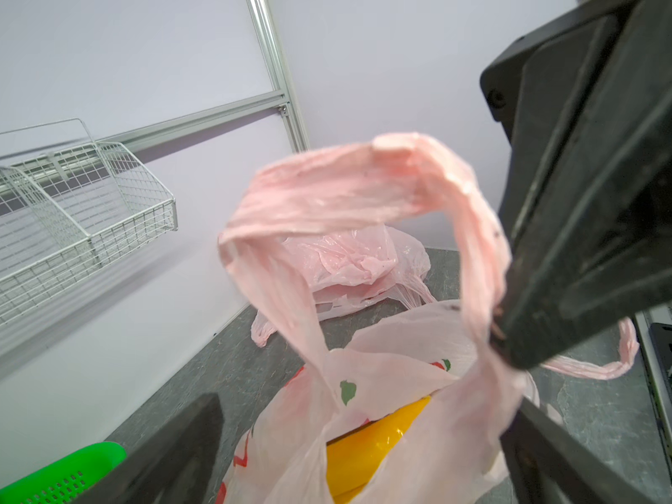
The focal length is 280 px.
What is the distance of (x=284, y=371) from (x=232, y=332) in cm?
18.8

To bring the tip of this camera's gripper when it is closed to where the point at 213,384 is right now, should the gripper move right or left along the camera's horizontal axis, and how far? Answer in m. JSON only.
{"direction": "left", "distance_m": 0.224}

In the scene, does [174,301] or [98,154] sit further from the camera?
[174,301]

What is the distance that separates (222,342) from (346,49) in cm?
67.0

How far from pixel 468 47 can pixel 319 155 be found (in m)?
0.625

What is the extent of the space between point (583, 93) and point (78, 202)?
0.618 m

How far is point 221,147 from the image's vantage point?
0.657 meters

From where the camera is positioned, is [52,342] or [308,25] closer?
[52,342]

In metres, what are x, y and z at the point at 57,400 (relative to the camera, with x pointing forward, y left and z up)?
(0.472, 0.433, -0.217)

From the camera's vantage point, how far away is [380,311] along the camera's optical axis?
556mm

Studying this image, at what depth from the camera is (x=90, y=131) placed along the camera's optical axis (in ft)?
1.547

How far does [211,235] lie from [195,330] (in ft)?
0.642

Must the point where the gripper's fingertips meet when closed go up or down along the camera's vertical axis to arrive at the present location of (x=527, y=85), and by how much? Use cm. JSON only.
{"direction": "up", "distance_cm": 9.2}

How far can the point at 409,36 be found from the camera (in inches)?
22.39

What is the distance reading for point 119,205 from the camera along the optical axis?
0.512m

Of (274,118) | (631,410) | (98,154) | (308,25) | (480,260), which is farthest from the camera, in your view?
(274,118)

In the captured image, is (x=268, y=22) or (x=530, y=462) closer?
(x=530, y=462)

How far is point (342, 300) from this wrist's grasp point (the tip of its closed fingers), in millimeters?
472

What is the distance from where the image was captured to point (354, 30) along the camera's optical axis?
0.620 meters

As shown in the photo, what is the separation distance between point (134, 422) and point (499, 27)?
91.0 centimetres

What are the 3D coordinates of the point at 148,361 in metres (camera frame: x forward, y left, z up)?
(0.566, 0.356, -0.196)

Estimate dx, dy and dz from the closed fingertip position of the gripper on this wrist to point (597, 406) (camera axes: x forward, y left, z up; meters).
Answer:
(0.230, -0.313, -0.127)

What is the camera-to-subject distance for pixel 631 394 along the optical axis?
32.4 centimetres

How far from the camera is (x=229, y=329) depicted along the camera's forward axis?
2.116 feet

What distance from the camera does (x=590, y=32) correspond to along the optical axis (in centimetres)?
6.4

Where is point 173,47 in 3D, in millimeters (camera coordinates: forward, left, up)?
(557, 309, 367)

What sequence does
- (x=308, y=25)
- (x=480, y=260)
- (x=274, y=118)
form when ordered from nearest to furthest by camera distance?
1. (x=480, y=260)
2. (x=308, y=25)
3. (x=274, y=118)
